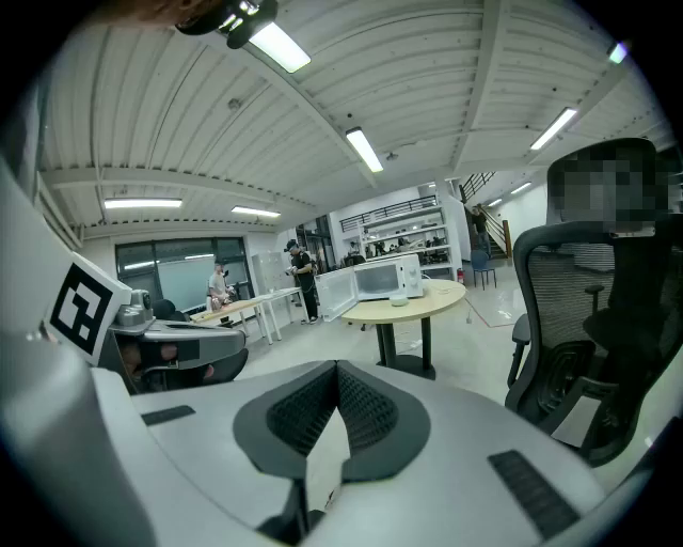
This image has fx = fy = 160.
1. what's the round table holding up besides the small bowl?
a white microwave
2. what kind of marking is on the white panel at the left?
it has a black and white square marker pattern, like a fiducial tag.
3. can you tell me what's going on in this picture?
a fisheye view from a gripper shows a large bright room with a round table, an office chair, shelves and a few people in the background.
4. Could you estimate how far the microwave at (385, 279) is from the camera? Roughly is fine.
1.1 m
